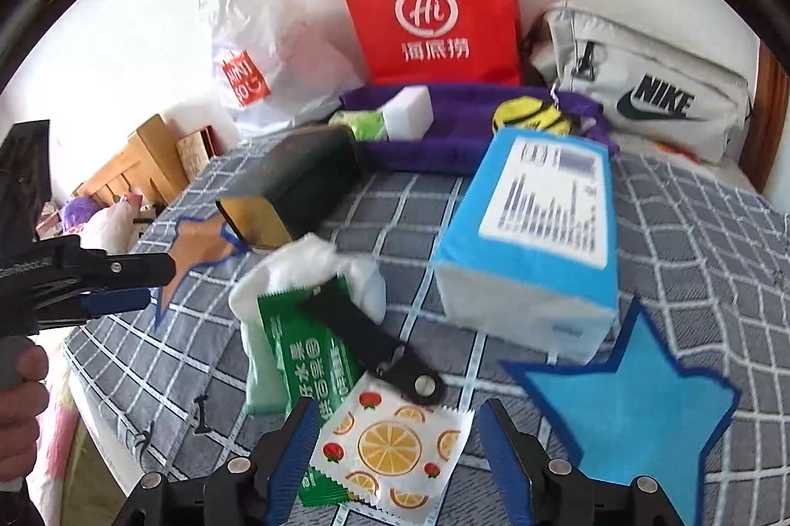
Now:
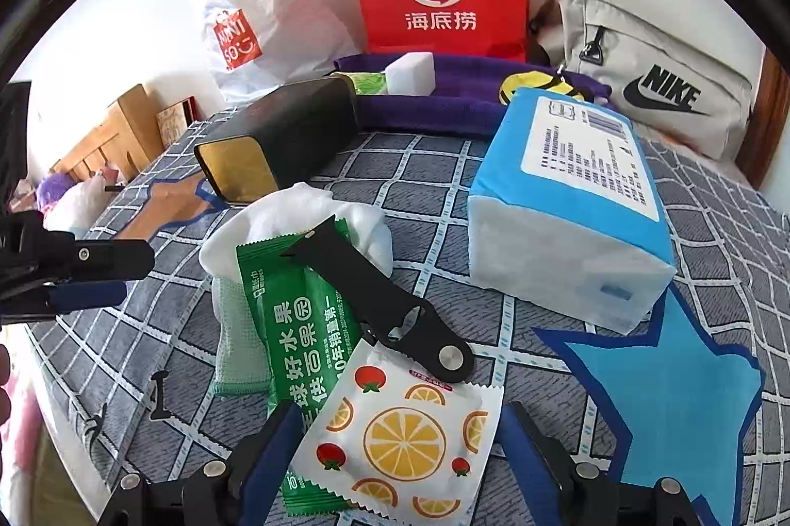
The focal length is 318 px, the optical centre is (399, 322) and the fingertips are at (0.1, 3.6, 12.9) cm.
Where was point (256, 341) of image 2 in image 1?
[277, 372]
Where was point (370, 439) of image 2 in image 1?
[363, 442]
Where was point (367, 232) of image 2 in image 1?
[363, 285]
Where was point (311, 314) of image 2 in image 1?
[319, 352]
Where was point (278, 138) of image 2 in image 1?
[289, 192]
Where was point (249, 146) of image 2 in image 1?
[263, 204]
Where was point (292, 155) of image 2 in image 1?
[302, 204]
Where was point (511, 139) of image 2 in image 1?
[477, 199]
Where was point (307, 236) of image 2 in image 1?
[315, 292]
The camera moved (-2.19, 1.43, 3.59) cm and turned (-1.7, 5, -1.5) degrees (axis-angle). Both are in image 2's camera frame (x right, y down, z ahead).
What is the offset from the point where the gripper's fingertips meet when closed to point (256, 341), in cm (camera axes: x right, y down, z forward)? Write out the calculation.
In image 1: (277, 372)
Lens distortion: too large to triangulate
Estimated depth ≈ 12.8 cm
Right of the camera ≈ -6.2 cm
Down from the camera ≈ 0.8 cm
From the fingertips = (right, down, depth) - fingertips = (-6.2, 0.8, 12.8) - (0.1, 3.6, 12.9) = (-6.3, -2.8, -0.1) cm
Between the fingers? no
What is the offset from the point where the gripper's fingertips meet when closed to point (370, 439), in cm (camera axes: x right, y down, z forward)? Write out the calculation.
In image 1: (363, 442)
Lens distortion: small
Without the rotation = (363, 442) rotated by (1.7, -5, 1.5) degrees = (332, 432)
Disparity in x = 332 - 370 = -38 px
Pixels from centre = 332 - 399 = -67 px
Depth = (focal length · move right - pixels from centre · move ahead) / disparity = (318 · (-2.19) - (-67) · 3.59) / (-38) = (-696.42 - (-240.53)) / (-38) = -455.89 / (-38) = 12.0 cm
Right of the camera ≈ -1.2 cm
Down from the camera ≈ 4.6 cm
From the fingertips = (right, down, depth) - fingertips = (-1.2, 4.6, 12.0) - (0.1, 3.6, 12.9) = (-1.3, 1.0, -0.9) cm
Between the fingers? yes
